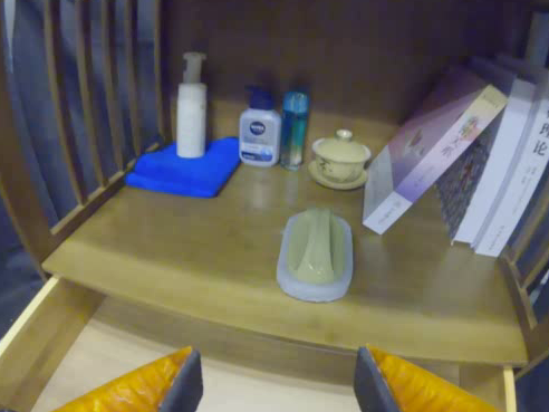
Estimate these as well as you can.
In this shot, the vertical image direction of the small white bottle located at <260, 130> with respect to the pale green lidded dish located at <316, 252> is up.
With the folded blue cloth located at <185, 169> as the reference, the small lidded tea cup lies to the right in the picture.
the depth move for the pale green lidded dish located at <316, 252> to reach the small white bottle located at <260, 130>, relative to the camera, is farther
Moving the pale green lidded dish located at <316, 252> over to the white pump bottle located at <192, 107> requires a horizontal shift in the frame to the left.
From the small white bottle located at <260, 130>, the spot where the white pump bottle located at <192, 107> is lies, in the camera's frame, 0.10 m left, 0.04 m up and 0.01 m back.
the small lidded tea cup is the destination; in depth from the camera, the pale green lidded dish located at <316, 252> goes farther
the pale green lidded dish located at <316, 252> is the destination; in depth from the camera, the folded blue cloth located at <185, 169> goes closer
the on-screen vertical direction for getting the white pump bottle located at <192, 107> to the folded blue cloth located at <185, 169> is down
